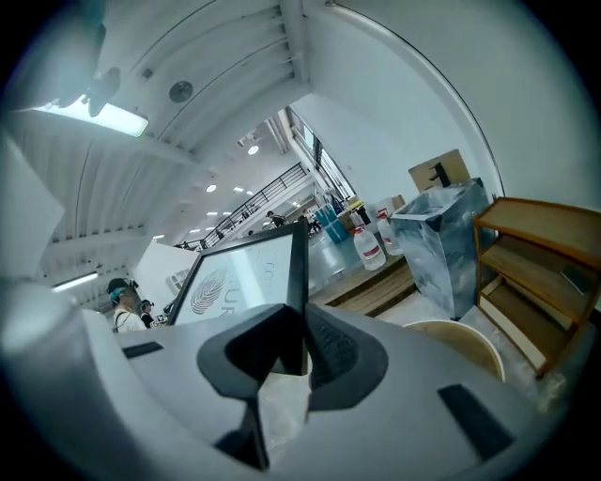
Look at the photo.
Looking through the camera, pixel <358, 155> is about 6 feet away.
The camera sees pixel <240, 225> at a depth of 24 feet.
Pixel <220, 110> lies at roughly 4 feet from the camera.
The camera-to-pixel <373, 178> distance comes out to 6 feet.
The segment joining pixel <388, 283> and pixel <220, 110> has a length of 9 feet.
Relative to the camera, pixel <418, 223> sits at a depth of 2 feet.
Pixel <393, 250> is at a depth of 5 feet.
